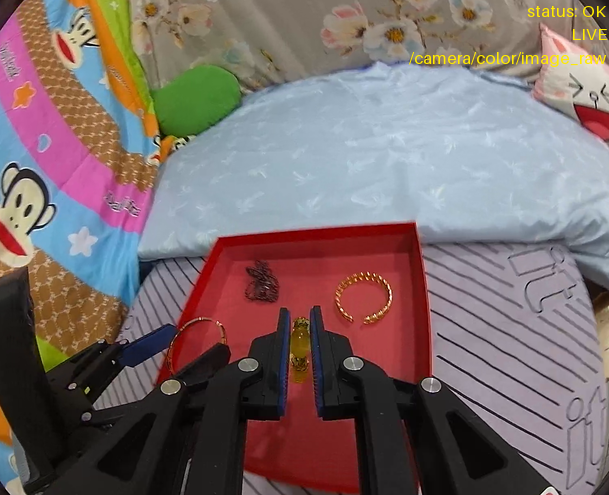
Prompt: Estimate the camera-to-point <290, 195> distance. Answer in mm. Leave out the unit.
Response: 354

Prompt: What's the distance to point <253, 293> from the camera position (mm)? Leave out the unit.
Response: 293

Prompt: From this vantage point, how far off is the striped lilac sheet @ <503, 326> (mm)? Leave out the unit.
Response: 179

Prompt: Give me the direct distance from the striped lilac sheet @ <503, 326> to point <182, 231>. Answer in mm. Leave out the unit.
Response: 441

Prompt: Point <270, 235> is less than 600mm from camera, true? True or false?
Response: True

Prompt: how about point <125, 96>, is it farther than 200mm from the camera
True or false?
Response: True

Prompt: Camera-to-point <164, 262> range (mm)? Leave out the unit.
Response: 393

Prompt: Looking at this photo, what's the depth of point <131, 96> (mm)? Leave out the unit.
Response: 546

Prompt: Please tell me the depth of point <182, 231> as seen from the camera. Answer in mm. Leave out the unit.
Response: 366

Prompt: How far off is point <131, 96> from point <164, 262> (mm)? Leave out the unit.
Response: 609

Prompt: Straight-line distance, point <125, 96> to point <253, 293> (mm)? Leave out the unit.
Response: 744

